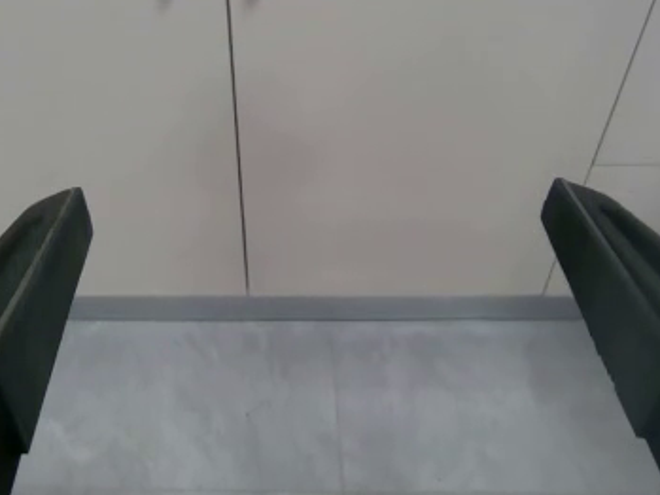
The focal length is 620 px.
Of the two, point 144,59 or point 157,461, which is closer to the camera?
point 144,59

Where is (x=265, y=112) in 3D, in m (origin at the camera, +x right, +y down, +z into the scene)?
(-0.071, -0.147, 0.665)

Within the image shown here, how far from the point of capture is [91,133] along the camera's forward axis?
664mm

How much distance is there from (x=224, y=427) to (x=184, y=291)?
19.7 cm

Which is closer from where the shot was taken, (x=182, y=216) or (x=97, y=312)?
(x=182, y=216)

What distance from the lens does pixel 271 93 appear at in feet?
2.13

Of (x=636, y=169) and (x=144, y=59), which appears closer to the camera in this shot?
(x=144, y=59)

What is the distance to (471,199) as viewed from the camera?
0.77m

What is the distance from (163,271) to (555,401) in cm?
58.4

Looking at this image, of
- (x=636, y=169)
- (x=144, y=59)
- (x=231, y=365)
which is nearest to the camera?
(x=144, y=59)

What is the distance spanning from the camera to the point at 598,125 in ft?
2.33

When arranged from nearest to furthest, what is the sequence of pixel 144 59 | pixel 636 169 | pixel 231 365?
pixel 144 59 → pixel 636 169 → pixel 231 365

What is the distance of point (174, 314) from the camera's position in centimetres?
95.3

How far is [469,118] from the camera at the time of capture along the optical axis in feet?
2.26

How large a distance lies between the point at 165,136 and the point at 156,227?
141mm

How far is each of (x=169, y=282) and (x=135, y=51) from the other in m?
0.34

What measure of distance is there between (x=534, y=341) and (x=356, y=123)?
0.50m

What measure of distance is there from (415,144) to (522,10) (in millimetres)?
176

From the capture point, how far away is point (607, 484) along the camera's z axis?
83.7 centimetres

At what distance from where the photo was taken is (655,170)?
0.76 meters

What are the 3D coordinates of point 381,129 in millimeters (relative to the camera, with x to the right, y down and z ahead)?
(54, -132, 691)

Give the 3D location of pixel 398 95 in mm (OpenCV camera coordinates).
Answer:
(70, -162, 662)

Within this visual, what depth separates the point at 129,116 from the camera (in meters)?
0.66
